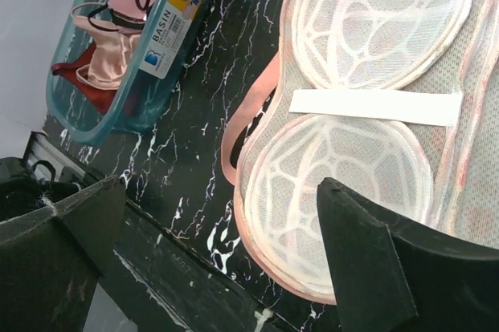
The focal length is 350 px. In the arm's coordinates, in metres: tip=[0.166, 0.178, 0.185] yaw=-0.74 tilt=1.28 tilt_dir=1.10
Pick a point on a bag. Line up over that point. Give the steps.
Bag: pixel (422, 111)
Going straight down, the gripper lands at: (370, 214)
Error right in the picture ≈ 0.053 m
Error up in the picture ≈ 0.068 m
Picture right, in the arm's axes = (cos(yaw), sin(yaw)) = (cos(-0.74), sin(-0.74)) = (0.738, -0.674)
Picture up, in the arm's axes = (-sin(yaw), cos(yaw)) = (0.674, 0.738)
Move = error right × picture right + error up × picture up = 0.053 × (0.738, -0.674) + 0.068 × (0.674, 0.738) = (0.085, 0.014) m
Goal = tip + move = (0.166, 0.178) + (0.085, 0.014) = (0.251, 0.192) m
Length of the move = √(0.085² + 0.014²) = 0.086 m
Lined up already (within 0.02 m)? 0.086 ≥ 0.02, so no
